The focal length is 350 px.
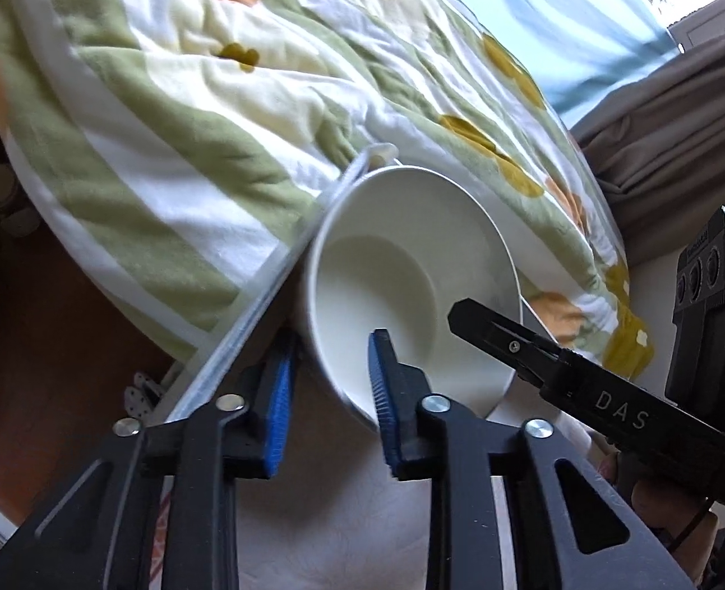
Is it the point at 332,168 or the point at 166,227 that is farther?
the point at 332,168

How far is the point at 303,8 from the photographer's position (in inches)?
16.61

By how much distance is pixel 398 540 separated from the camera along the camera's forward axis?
0.526 feet

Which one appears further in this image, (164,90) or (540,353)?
(164,90)

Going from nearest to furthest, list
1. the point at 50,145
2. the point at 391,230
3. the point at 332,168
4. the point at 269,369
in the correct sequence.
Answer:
the point at 269,369 → the point at 391,230 → the point at 50,145 → the point at 332,168

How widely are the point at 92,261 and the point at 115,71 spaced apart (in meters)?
0.20

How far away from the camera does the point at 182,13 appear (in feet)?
0.79

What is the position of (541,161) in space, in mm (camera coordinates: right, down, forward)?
(431, -298, 693)

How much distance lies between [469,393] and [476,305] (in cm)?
4.1

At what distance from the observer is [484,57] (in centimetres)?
64.8

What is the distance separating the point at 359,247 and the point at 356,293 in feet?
0.07

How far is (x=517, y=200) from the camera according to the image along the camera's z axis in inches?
18.81

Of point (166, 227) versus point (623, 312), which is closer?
point (166, 227)

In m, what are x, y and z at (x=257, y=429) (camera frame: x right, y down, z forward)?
(-0.024, 0.033, 0.076)

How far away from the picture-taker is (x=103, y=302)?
618 millimetres

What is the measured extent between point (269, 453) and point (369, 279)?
0.11m

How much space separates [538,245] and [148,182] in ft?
1.85

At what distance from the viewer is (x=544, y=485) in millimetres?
55

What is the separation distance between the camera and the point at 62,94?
0.645ft

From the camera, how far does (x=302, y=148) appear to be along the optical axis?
37.0 centimetres

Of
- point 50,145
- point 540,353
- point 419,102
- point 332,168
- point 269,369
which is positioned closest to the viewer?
point 269,369

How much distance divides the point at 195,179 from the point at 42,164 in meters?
0.18

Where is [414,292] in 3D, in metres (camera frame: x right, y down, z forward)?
(0.027, -0.001, 0.178)
